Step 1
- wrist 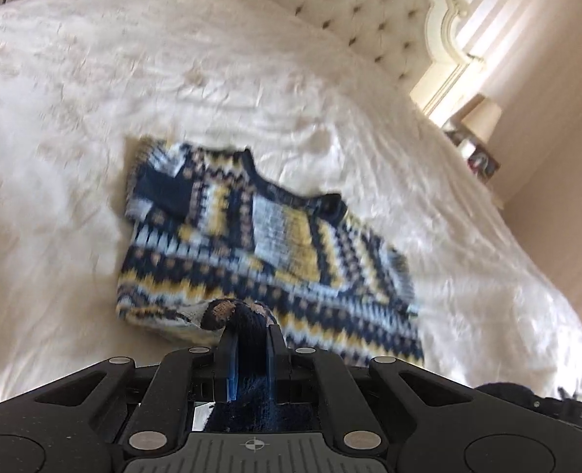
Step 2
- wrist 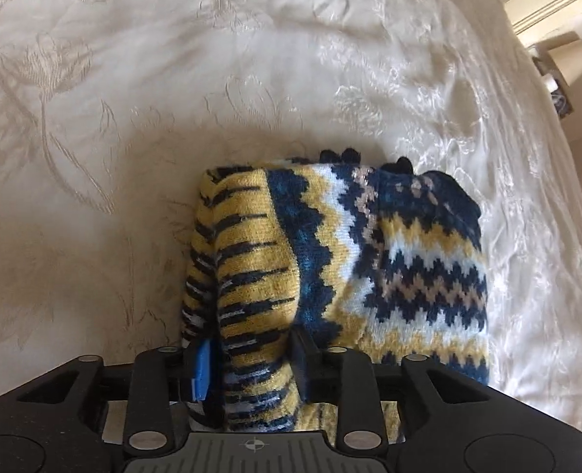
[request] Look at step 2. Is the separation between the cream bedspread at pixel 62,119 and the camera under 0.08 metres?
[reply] No.
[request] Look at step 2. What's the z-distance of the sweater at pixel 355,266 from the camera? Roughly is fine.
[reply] 0.18 metres.
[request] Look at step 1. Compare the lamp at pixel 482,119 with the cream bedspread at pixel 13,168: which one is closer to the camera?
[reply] The cream bedspread.
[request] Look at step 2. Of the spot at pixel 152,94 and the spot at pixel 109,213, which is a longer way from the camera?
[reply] The spot at pixel 152,94.
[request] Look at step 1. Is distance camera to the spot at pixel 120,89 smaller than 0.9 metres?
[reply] Yes.
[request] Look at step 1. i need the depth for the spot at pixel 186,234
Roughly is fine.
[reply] 0.36 metres.
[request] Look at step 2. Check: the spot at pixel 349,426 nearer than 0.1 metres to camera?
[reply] Yes.
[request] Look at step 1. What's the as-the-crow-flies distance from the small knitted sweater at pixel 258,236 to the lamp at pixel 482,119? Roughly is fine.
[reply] 1.94 metres.
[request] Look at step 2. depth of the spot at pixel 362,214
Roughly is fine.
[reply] 0.19 metres.
